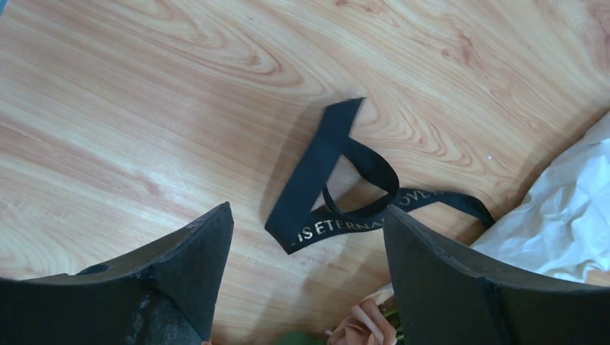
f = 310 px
Prompt: Compute the depth of the black ribbon in camera coordinates.
Response: 22.9 cm

Prompt: How far do the fingertips need to slide left or right to match up with the black ribbon?
Response: 0.7 cm left

